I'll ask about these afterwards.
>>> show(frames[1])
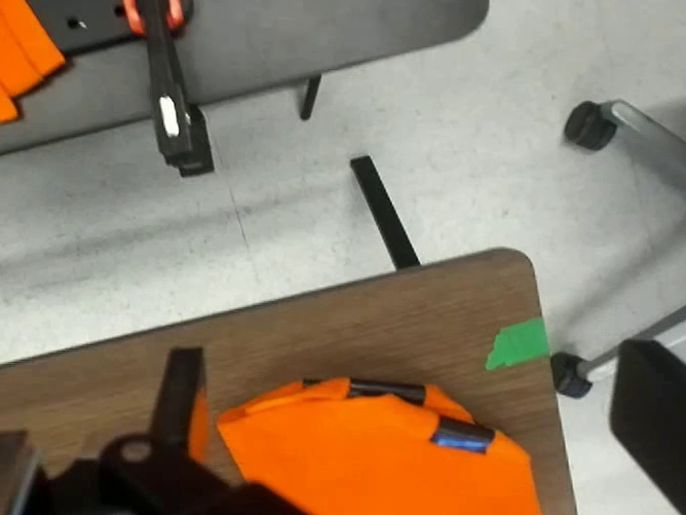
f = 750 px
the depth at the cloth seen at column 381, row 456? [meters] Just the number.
0.48

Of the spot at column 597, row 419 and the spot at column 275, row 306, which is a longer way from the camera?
spot at column 597, row 419

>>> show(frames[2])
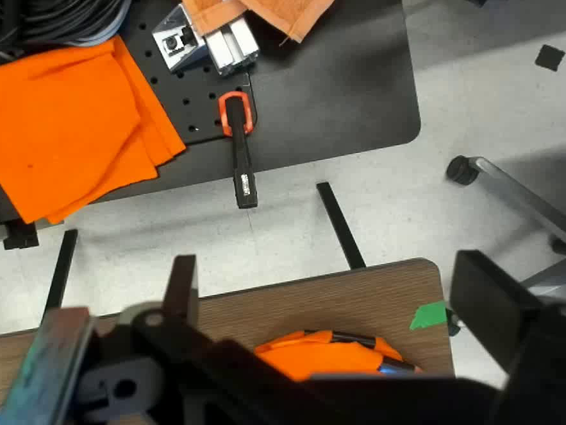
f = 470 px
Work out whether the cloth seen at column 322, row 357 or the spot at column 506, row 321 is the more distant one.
cloth seen at column 322, row 357

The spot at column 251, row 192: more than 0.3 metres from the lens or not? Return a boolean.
true

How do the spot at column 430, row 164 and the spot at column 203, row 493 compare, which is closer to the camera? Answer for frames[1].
spot at column 203, row 493

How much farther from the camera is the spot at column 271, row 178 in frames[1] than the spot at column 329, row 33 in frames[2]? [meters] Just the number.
0.74

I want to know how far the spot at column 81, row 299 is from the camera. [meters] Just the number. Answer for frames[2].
1.25

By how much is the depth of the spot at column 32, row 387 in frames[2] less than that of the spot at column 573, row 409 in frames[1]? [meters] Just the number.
1.23

